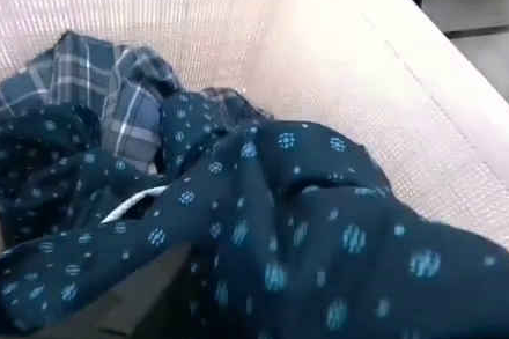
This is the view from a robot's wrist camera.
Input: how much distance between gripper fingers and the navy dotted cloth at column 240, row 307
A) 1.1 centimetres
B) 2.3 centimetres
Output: B
